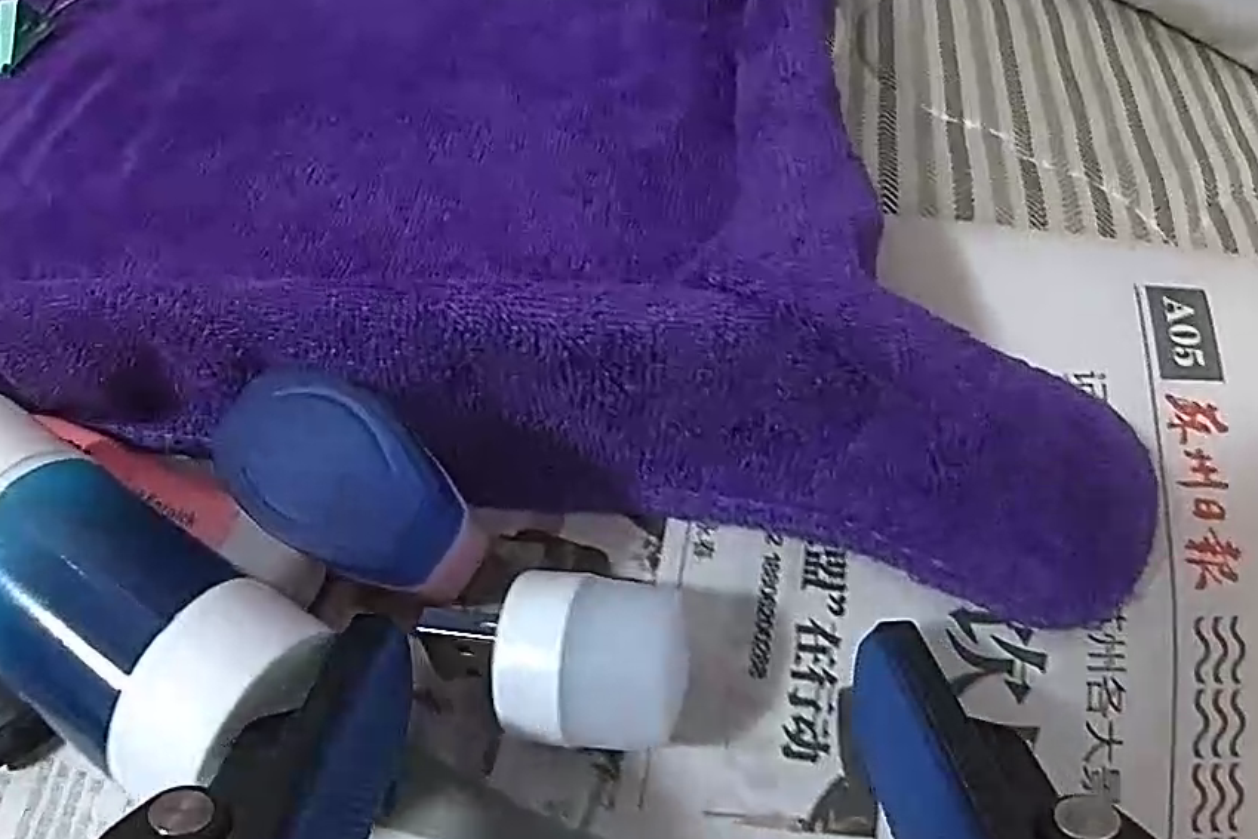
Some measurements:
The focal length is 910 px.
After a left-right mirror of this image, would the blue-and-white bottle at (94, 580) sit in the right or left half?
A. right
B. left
A
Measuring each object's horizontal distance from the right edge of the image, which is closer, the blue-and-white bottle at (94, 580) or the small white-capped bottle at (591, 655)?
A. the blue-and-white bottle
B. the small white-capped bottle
B
